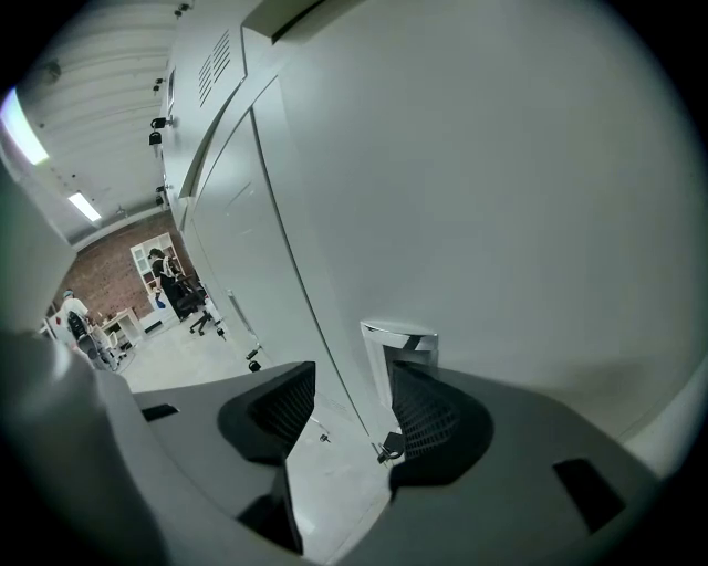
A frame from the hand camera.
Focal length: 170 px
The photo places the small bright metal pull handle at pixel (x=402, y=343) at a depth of 8.3 cm.
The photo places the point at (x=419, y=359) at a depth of 9.8 cm.
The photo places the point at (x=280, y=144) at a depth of 7.0 cm.
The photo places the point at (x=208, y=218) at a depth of 17.5 cm.
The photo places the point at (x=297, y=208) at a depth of 8.4 cm.
